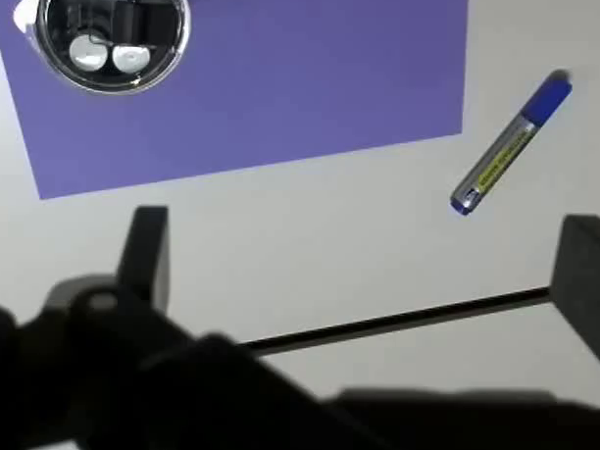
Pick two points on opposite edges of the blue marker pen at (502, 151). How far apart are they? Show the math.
Real span ≈ 13.4 cm
Edge pixels: (455, 209), (567, 75)
Span in the image = sqrt((567 - 455)^2 + (209 - 75)^2) = 175 px
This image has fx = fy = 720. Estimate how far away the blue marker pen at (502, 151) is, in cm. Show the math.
Depth = focal length * real span / span in the image = 720 * 13.4 / 175 = 55.1 cm
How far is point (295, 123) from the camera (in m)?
0.542
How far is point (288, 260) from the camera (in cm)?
60.1
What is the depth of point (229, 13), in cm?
49.7
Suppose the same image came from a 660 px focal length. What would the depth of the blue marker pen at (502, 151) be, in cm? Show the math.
Depth = focal length * real span / span in the image = 660 * 13.4 / 175 = 50.5 cm
